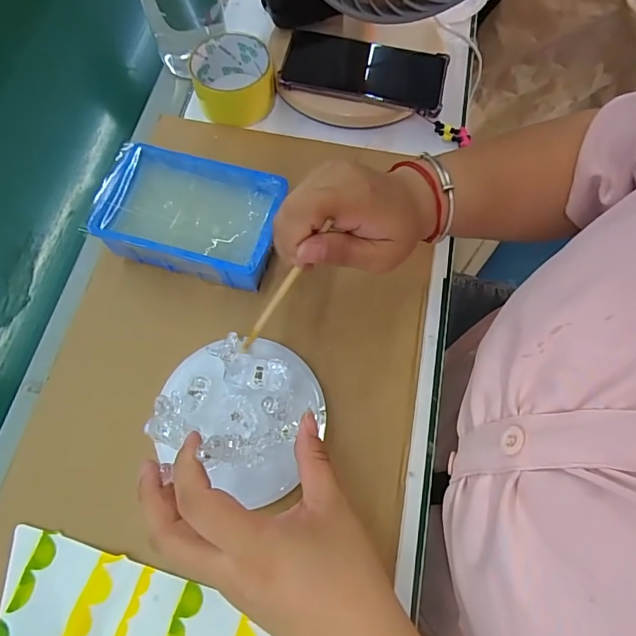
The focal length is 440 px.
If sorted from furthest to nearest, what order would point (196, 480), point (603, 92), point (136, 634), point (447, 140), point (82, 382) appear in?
1. point (603, 92)
2. point (447, 140)
3. point (82, 382)
4. point (136, 634)
5. point (196, 480)

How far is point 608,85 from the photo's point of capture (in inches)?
35.61

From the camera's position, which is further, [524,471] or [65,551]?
[65,551]

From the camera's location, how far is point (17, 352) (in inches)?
15.09

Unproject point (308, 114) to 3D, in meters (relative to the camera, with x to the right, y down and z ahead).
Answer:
(-0.010, -0.214, 0.465)

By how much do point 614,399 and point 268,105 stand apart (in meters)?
0.433

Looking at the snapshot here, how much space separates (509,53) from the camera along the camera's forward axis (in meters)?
0.823

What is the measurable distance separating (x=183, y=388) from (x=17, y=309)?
0.595 feet

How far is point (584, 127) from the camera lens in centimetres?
33.0

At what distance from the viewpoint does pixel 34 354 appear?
1.237ft

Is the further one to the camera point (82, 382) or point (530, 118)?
point (530, 118)

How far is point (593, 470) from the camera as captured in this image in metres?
0.191

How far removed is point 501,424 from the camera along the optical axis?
0.239 meters

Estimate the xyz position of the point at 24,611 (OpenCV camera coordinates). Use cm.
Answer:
(-20.1, 20.2, 30.4)

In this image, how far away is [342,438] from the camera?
0.342m

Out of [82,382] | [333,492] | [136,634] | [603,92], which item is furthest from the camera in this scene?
[603,92]

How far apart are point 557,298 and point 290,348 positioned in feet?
0.669

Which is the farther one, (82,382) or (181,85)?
(181,85)

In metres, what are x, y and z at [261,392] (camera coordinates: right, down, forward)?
(-0.044, 0.058, 0.343)

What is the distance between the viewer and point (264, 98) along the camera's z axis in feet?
1.555

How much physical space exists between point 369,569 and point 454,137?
16.00 inches

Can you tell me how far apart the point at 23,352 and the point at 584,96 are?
3.511 feet

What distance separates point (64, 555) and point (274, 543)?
0.202 m
